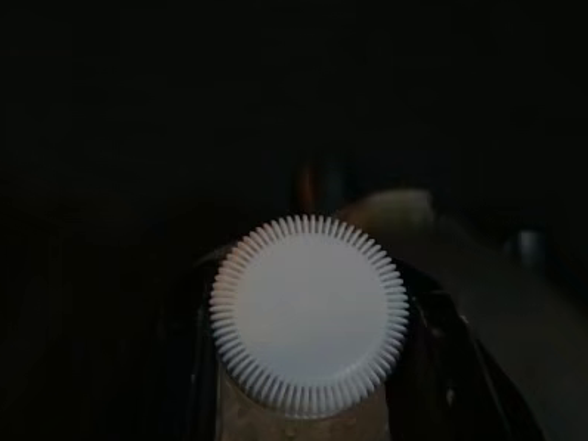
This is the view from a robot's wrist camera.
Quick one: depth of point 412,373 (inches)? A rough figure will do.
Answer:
approx. 3 inches
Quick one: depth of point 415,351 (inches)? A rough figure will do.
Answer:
approx. 3 inches
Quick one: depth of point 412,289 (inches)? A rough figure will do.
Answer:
approx. 4 inches
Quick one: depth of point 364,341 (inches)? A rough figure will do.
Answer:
approx. 3 inches
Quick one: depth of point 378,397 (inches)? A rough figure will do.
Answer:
approx. 4 inches
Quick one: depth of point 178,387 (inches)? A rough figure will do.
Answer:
approx. 3 inches
